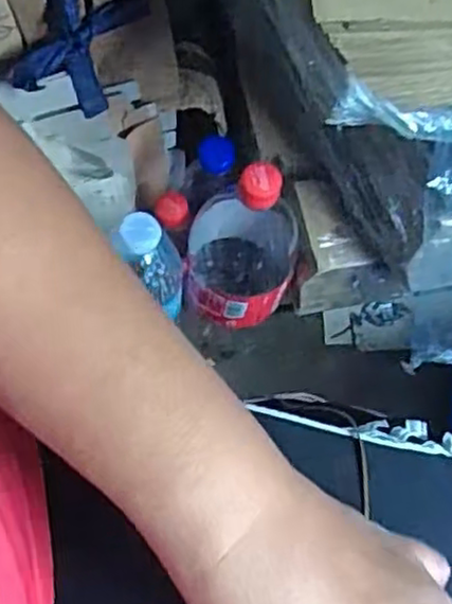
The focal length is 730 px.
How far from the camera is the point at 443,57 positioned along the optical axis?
410mm

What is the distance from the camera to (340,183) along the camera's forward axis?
24.97 inches

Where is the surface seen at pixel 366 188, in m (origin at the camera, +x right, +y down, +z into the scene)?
(0.116, -0.092, 0.627)

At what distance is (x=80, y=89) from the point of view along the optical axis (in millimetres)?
583

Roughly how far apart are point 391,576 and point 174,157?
526 mm

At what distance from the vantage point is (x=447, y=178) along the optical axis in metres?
0.444

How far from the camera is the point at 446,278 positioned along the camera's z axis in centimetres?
60.2

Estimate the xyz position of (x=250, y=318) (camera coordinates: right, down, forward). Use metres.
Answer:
(0.021, 0.017, 0.672)

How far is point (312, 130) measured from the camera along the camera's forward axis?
0.625m

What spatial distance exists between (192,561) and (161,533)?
0.041ft

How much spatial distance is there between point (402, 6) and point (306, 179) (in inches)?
10.20

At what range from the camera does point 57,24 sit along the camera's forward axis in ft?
1.765

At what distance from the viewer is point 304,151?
637mm

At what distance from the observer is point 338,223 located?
2.095ft

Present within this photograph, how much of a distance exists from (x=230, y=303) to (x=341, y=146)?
157 millimetres

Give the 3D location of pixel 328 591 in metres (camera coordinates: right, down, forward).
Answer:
(0.031, 0.089, 0.218)
